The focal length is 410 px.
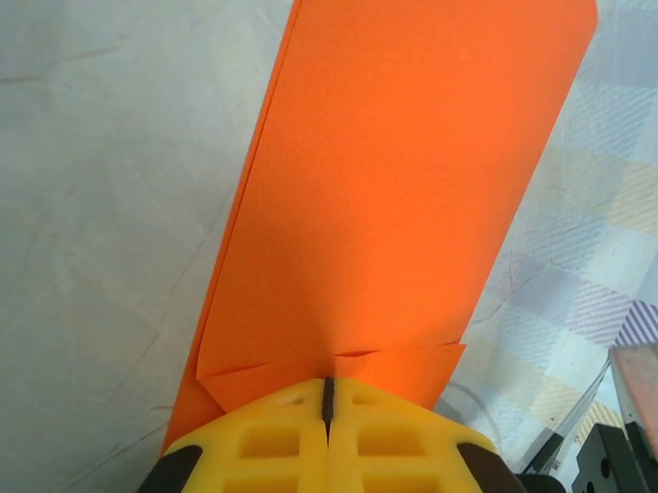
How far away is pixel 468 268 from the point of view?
12.2cm

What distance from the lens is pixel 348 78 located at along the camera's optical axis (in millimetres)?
64

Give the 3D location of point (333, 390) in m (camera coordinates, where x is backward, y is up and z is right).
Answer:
(-0.082, -0.029, 0.002)

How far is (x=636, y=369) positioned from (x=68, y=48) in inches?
5.34

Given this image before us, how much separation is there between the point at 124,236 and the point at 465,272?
99 mm

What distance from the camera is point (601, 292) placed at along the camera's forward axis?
310 millimetres

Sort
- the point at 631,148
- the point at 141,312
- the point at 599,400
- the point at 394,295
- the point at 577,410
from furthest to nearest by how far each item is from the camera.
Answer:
the point at 599,400 > the point at 577,410 > the point at 631,148 > the point at 394,295 > the point at 141,312

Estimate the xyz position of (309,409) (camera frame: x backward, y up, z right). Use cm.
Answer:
(-7.5, -3.0, -0.2)

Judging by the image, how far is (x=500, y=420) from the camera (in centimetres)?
23.1

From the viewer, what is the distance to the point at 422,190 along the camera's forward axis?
0.296 ft

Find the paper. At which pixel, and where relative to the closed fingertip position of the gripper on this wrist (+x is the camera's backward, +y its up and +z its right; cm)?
[391, 185], offset (1.0, 4.8, 1.3)

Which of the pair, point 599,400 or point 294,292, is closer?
point 294,292

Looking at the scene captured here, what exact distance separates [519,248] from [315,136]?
11.2 centimetres

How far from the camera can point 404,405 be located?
76mm

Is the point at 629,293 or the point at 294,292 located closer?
the point at 294,292

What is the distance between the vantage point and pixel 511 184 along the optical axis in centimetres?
12.1

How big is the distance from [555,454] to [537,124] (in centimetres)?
45.4

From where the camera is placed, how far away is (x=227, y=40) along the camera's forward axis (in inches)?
1.95
